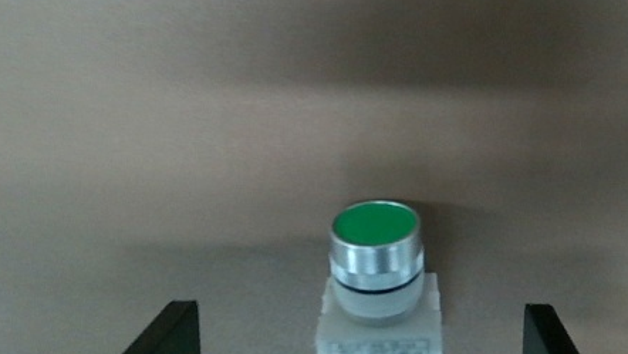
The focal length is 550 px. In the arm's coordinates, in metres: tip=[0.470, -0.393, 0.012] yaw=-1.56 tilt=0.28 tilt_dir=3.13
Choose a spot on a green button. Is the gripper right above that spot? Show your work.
Green button: at (375, 307)
Where the gripper would land: (363, 315)
Error right in the picture ≈ 0.004 m
Error up in the picture ≈ 0.004 m
Picture right, in the arm's axes = (cos(yaw), sin(yaw)) = (cos(-1.56), sin(-1.56)) = (0.011, -1.000)
Picture up, in the arm's axes = (-sin(yaw), cos(yaw)) = (1.000, 0.011)
Move = error right * picture right + error up * picture up = 0.004 * (0.011, -1.000) + 0.004 * (1.000, 0.011) = (0.004, -0.004) m
New position = tip + move = (0.470, -0.393) + (0.004, -0.004) = (0.474, -0.397) m
Length of the move = sqrt(0.004^2 + (-0.004)^2) = 0.006 m
Lined up (within 0.02 m)? 0.006 < 0.02, so yes
